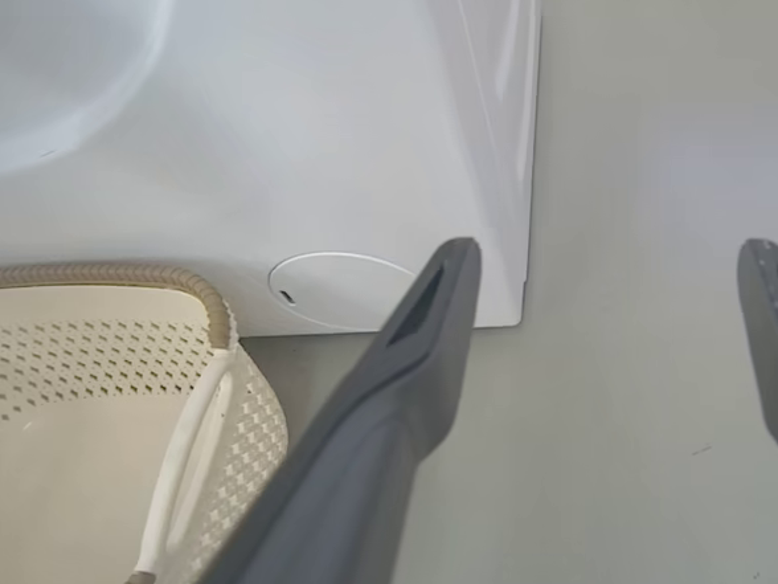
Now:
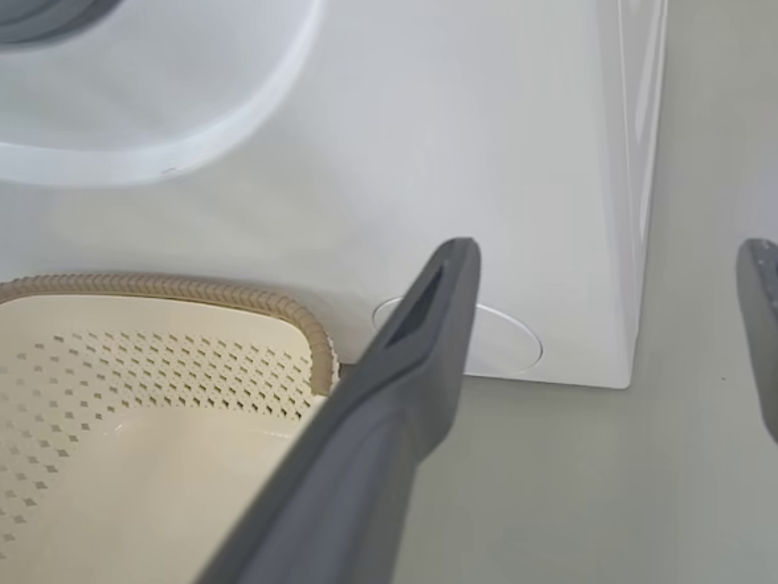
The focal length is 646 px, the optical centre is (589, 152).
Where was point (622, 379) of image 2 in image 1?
[510, 316]
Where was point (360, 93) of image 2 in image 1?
[217, 63]
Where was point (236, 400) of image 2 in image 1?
[143, 384]
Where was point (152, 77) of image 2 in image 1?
[19, 69]
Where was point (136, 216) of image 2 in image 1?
[19, 207]
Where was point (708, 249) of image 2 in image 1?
[586, 197]
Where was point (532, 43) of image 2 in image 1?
[362, 4]
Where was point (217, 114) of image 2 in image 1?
[87, 98]
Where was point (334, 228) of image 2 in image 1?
[213, 197]
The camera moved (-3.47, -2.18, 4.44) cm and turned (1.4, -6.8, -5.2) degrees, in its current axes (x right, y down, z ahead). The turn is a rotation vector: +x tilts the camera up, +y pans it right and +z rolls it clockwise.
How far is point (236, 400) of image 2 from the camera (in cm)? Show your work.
In image 1: (143, 384)
Lens distortion: too large to triangulate
Estimated depth ≈ 43.4 cm
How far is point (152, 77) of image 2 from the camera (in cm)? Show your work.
In image 1: (19, 69)
Lens distortion: too large to triangulate
Estimated depth ≈ 28.4 cm
